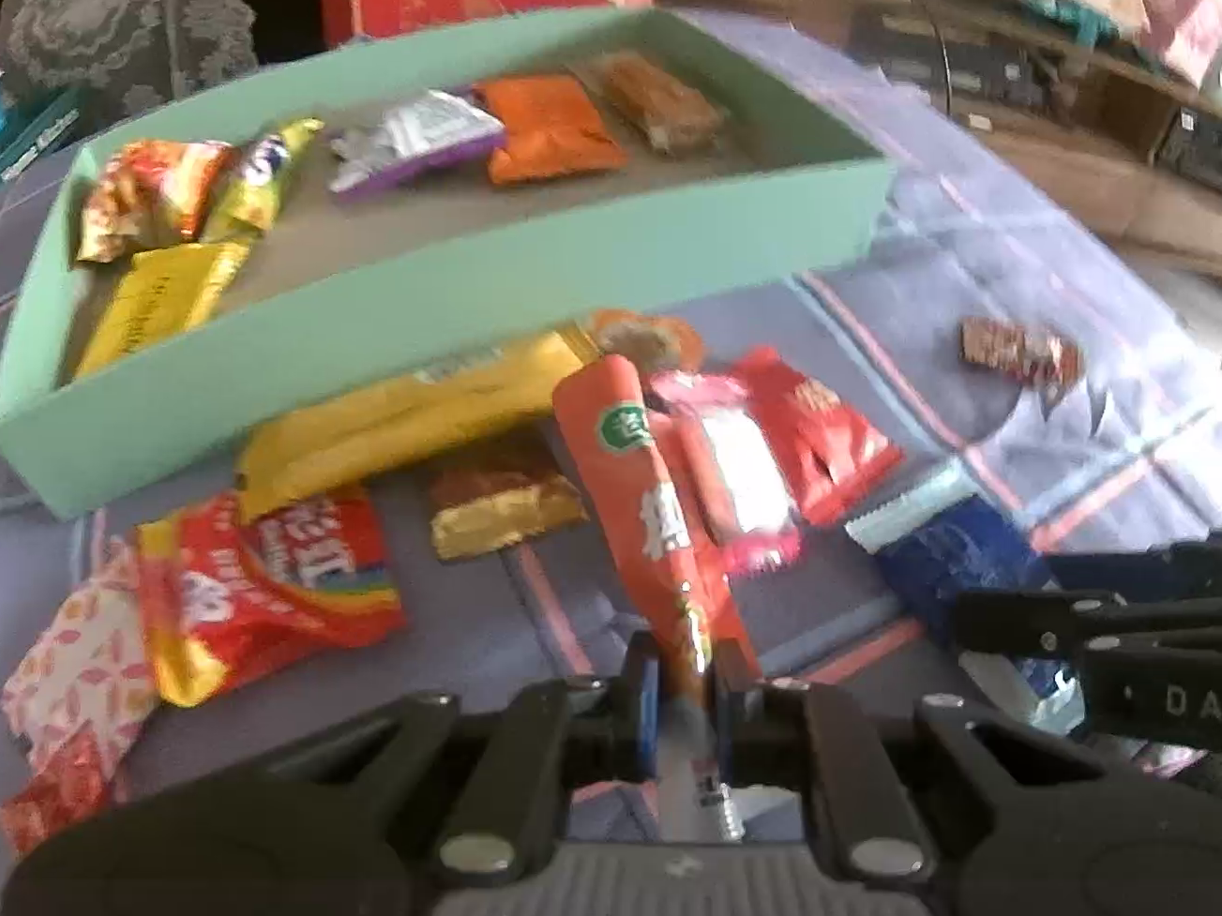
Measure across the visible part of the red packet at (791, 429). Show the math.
True size ≈ 6.7 cm
Edge pixels: (729, 372), (865, 497)
Apparent size = √((865 - 729)² + (497 - 372)²) = 185 px
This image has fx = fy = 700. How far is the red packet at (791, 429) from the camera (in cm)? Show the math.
Depth = focal length · true size / apparent size = 700 · 6.7 / 185 = 25.4 cm
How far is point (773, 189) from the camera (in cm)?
25.9
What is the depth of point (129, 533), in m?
0.194
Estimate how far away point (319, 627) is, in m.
0.170
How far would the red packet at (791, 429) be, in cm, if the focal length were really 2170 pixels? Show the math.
Depth = focal length · true size / apparent size = 2170 · 6.7 / 185 = 78.6 cm
